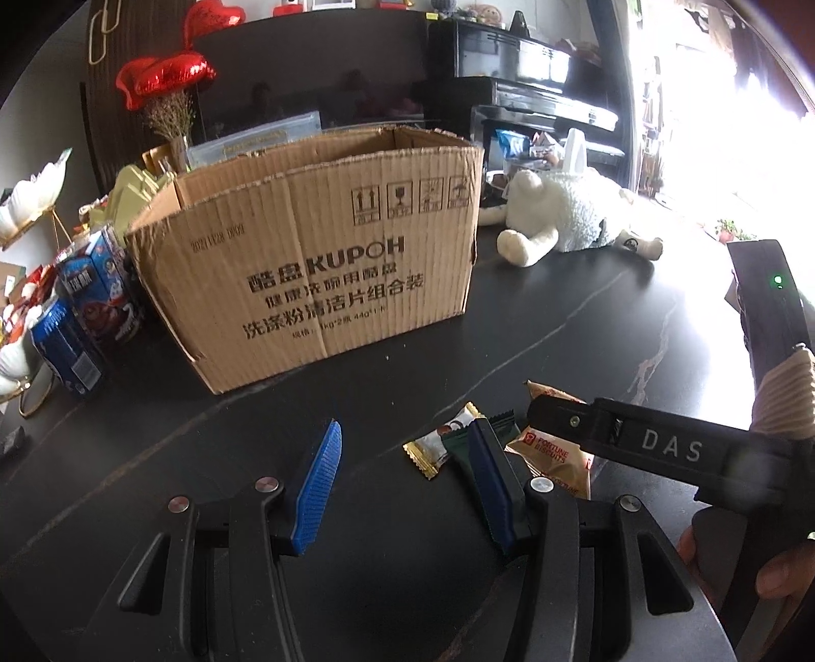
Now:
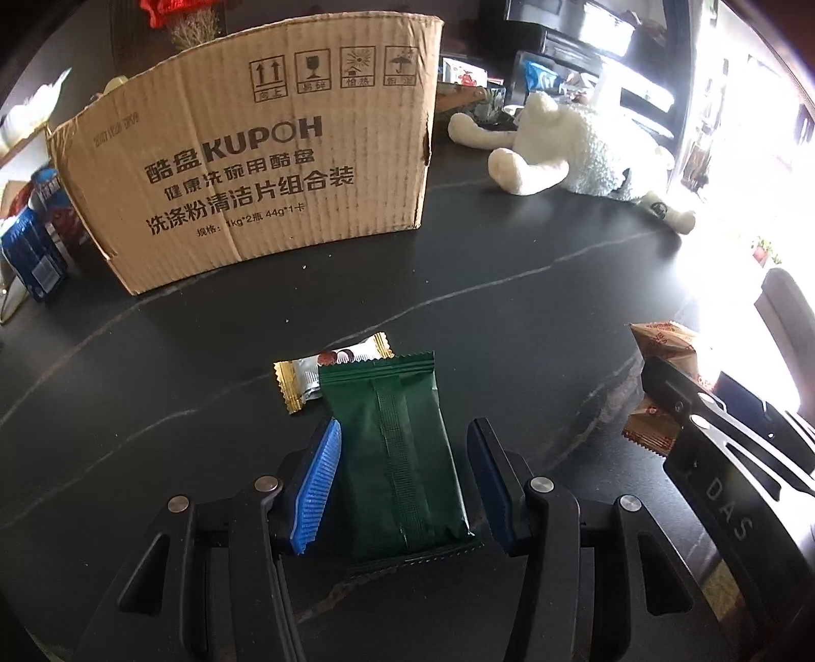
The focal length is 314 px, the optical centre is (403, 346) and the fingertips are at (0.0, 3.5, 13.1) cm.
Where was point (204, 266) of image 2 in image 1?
[292, 364]
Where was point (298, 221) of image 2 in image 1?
[378, 320]
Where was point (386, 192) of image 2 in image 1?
[445, 290]
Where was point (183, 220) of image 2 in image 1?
[280, 325]
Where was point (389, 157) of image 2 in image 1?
[448, 263]
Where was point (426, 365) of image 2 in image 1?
[509, 420]
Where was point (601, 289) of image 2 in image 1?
[603, 332]
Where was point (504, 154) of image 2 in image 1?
[511, 236]
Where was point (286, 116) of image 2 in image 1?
[378, 237]
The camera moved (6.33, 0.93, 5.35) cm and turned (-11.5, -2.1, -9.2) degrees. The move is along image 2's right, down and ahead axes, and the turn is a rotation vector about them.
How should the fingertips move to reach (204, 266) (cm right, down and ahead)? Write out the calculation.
In image 1: (292, 364)
Lens distortion: too large to triangulate
Depth: about 18.0 cm
Right of the camera: about -13.8 cm
Down from the camera: about -5.5 cm
Offset = (right, down, depth) - fingertips = (-13.8, -5.5, 18.0) - (0.0, 3.5, 13.1) = (-13.8, -9.0, 4.9) cm
Between the fingers? no
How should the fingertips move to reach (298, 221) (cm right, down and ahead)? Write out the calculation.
In image 1: (378, 320)
Lens distortion: too large to triangulate
Depth: about 17.8 cm
Right of the camera: about -6.6 cm
Down from the camera: about -7.8 cm
Offset = (right, down, depth) - fingertips = (-6.6, -7.8, 17.8) - (0.0, 3.5, 13.1) = (-6.6, -11.3, 4.7) cm
Between the fingers? no
